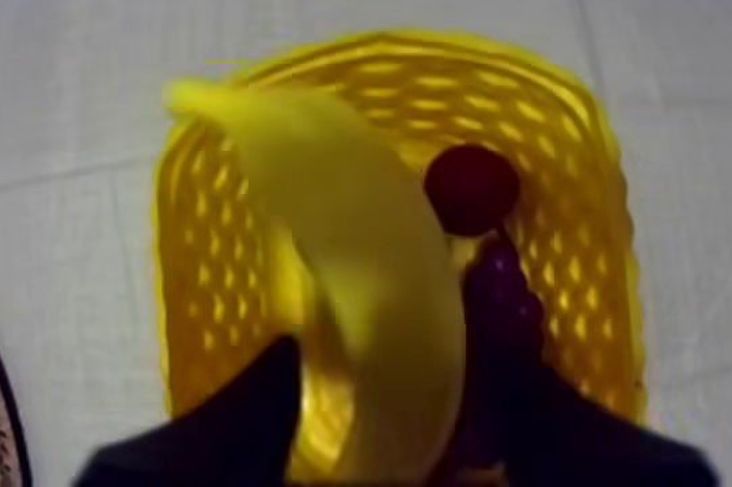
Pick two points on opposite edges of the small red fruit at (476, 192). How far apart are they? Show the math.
Physical span ~ 4.4 cm
Edge pixels: (453, 147), (494, 228)
Span in pixels = sqrt((494 - 453)**2 + (228 - 147)**2) = 91 px
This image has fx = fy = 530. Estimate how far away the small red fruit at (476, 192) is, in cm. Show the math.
Distance = focal length * physical span / span in pixels = 530 * 4.4 / 91 = 25.6 cm
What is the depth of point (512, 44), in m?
0.302
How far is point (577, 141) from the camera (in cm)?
21.1
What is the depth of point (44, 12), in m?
0.297
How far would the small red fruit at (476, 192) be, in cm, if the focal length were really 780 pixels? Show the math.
Distance = focal length * physical span / span in pixels = 780 * 4.4 / 91 = 37.7 cm
